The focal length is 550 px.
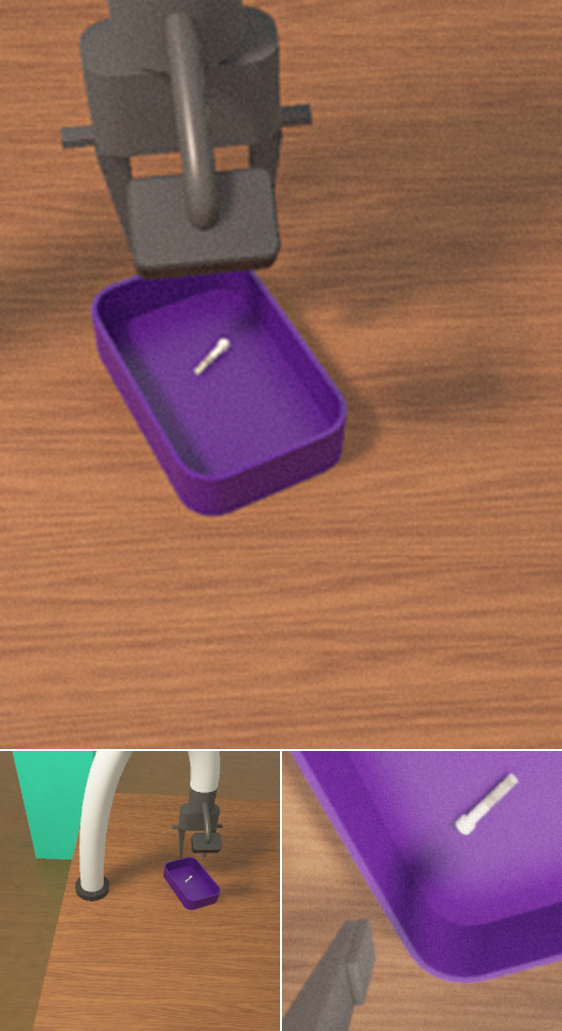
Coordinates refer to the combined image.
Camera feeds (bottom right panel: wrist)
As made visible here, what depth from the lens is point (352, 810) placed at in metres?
0.191

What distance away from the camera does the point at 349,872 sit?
0.770ft

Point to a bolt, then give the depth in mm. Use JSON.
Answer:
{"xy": [485, 805], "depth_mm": 201}

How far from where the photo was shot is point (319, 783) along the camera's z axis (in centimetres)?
17.5

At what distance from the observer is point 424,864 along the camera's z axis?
22.4 cm
